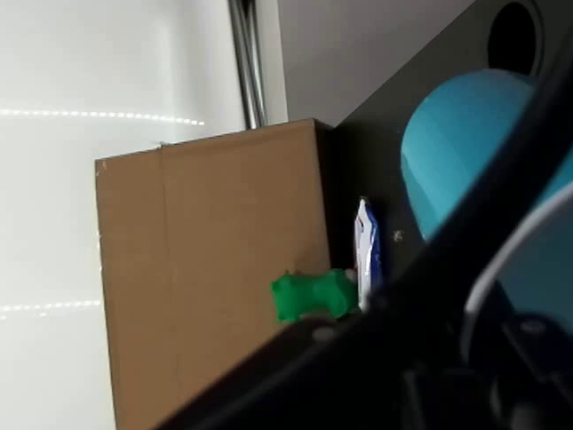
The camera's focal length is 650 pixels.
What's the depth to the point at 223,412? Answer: It's roughly 10.1 cm from the lens.
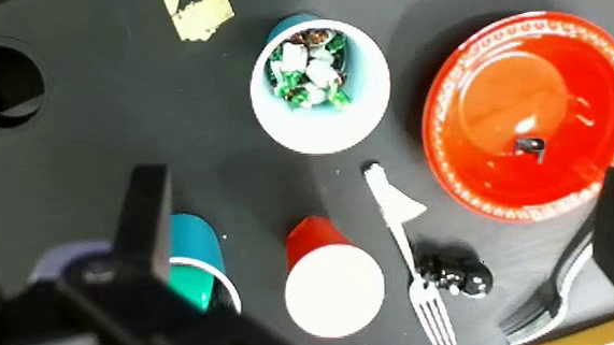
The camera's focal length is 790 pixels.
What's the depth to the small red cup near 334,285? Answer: It's roughly 62.5 cm from the lens.
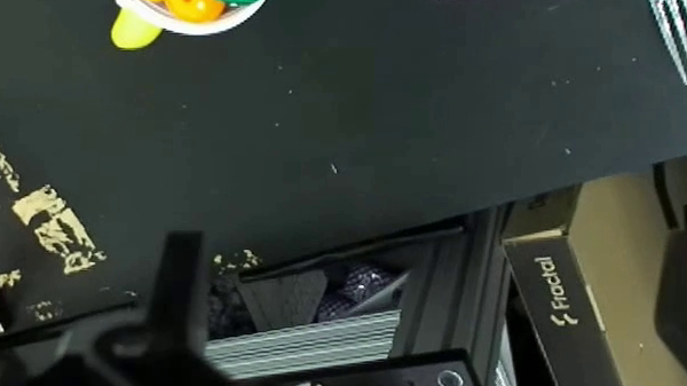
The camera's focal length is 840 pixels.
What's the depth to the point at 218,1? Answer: It's roughly 39.0 cm from the lens.
